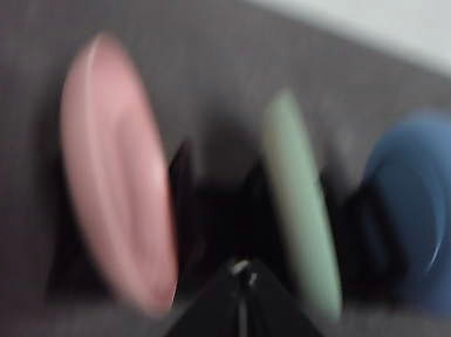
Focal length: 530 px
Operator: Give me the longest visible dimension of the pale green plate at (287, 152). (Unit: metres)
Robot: 0.172 m.
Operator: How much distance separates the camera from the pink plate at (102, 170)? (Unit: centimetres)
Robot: 28.3 cm.
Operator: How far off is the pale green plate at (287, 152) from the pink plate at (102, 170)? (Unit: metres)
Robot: 0.149 m.
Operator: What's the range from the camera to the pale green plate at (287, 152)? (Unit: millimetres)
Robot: 386 mm.
